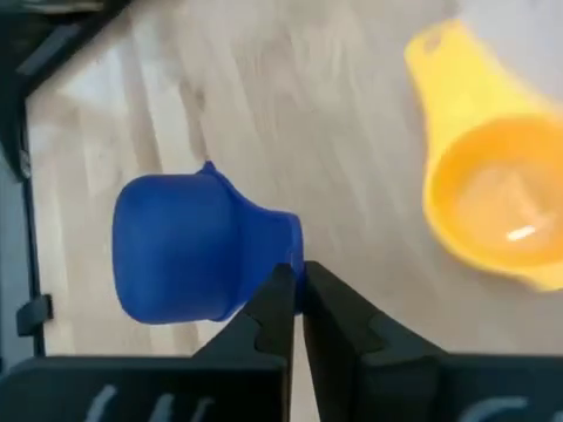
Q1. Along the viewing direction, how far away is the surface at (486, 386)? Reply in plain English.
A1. The depth of the surface at (486, 386) is 3.7 centimetres.

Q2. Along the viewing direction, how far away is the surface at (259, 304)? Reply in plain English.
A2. The depth of the surface at (259, 304) is 7.7 centimetres.

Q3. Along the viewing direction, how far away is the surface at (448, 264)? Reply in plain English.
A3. The depth of the surface at (448, 264) is 21.2 centimetres.

